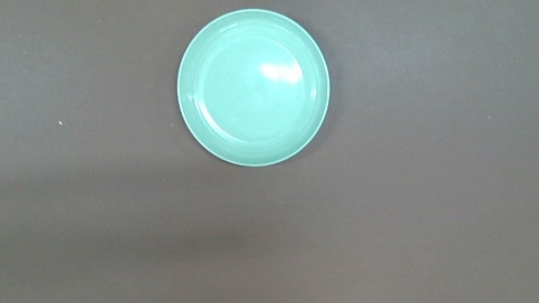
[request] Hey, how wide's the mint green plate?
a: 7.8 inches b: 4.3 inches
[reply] a
